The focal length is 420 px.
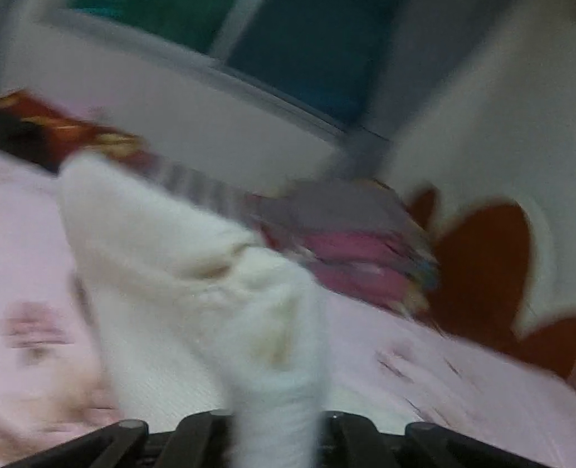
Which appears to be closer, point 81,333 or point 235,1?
point 81,333

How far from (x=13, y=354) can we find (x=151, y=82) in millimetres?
1714

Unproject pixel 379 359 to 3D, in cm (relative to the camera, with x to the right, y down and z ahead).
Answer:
(10.7, 14.2, 45.3)

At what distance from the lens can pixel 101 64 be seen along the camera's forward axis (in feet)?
5.250

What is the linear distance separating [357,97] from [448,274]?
95.0cm

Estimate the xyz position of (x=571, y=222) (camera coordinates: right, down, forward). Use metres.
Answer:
(0.959, -0.076, 1.164)

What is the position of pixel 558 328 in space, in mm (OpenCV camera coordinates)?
(782, 242, 982)

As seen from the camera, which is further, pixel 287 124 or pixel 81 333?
pixel 287 124

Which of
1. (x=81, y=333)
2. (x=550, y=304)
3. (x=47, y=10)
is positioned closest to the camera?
(x=81, y=333)

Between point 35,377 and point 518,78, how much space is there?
2152 mm

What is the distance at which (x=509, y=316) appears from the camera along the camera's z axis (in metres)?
1.173

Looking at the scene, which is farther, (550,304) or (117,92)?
(117,92)

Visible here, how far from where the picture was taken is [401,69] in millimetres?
1768

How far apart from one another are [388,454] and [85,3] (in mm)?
2053

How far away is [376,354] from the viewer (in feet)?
1.509

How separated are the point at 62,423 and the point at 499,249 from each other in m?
1.443

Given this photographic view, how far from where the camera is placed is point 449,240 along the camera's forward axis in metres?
1.599

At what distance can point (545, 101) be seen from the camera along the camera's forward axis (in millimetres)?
1478

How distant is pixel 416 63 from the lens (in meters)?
1.770

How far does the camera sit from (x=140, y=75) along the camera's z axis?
1.662 m

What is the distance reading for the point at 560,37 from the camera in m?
1.483

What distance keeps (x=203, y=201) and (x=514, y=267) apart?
111.9cm

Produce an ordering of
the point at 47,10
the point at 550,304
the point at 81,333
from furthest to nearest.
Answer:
the point at 47,10 → the point at 550,304 → the point at 81,333
